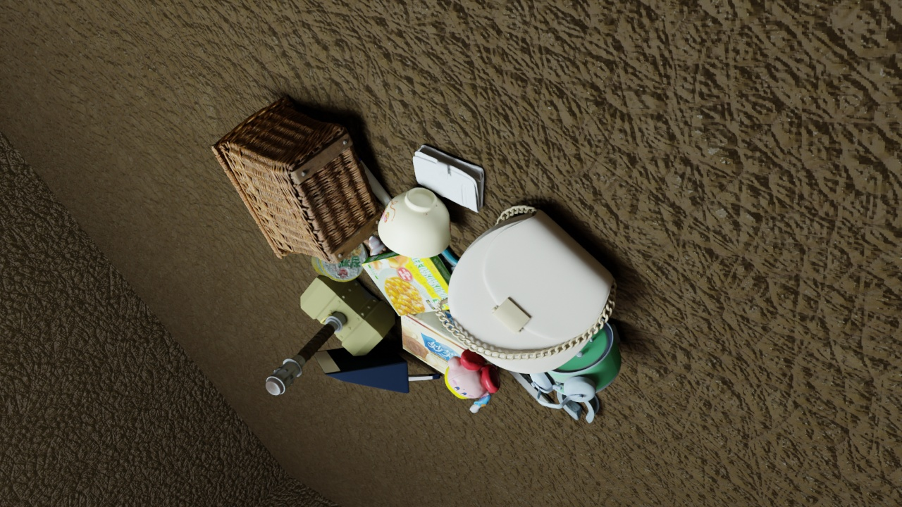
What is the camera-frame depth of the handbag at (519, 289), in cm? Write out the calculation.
Edge pixels: (569, 235), (467, 348)
Physical size across the line of sight: about 21.9 cm
Apparent size = sqrt((569 - 467)^2 + (348 - 235)^2) = 152 px
Focal length: about 650 px
Distance from the camera = focal length * physical size / apparent size = 650 * 21.9 / 152 = 93.7 cm
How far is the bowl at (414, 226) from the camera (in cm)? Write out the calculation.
Edge pixels: (378, 223), (450, 223)
Physical size across the line of sight: about 11.3 cm
Apparent size = 450 - 378 = 72 px
Distance from the camera = focal length * physical size / apparent size = 650 * 11.3 / 72 = 102.0 cm
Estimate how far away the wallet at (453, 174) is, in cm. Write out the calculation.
Edge pixels: (412, 159), (483, 192)
Physical size across the line of sight: about 11.7 cm
Apparent size = sqrt((483 - 412)^2 + (192 - 159)^2) = 78 px
Distance from the camera = focal length * physical size / apparent size = 650 * 11.7 / 78 = 97.5 cm
